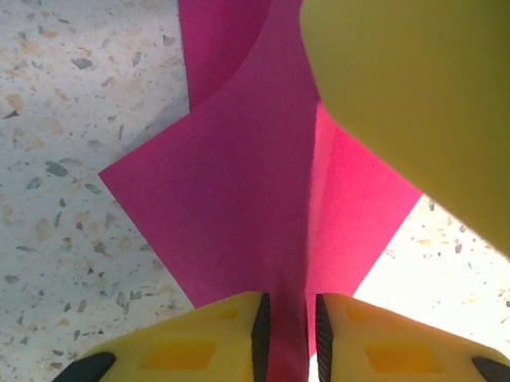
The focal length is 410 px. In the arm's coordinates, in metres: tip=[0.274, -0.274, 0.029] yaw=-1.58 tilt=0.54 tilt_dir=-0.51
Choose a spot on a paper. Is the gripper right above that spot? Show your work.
Paper: pixel (251, 195)
Where the gripper would land: (289, 307)
Error right in the image ≈ -0.008 m
Error up in the image ≈ 0.027 m
Image right, in the arm's axes = (cos(yaw), sin(yaw)) = (cos(-1.58), sin(-1.58)) = (-0.009, -1.000)
Image up, in the arm's axes = (-sin(yaw), cos(yaw)) = (1.000, -0.009)
Move = error right * image right + error up * image up = -0.008 * (-0.009, -1.000) + 0.027 * (1.000, -0.009) = (0.027, 0.008) m
Goal = tip + move = (0.274, -0.274) + (0.027, 0.008) = (0.301, -0.266) m
Distance to move = sqrt(0.027^2 + 0.008^2) = 0.028 m
Lined up (within 0.02 m)? 0.028 >= 0.02, so no
